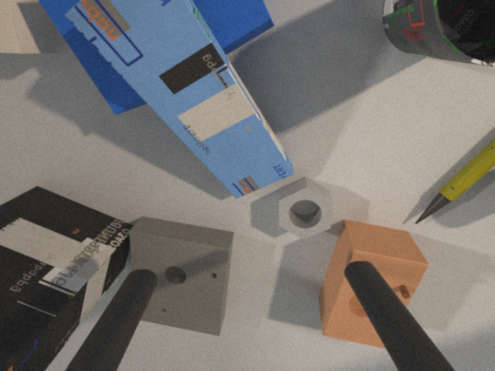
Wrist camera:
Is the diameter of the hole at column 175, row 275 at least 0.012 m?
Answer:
Yes
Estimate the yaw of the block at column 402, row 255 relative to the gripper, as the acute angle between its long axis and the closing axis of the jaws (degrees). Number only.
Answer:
80
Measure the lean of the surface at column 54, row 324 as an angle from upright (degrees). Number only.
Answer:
0
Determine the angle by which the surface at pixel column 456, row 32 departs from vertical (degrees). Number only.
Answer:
90
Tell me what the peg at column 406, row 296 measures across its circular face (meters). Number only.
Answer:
0.004
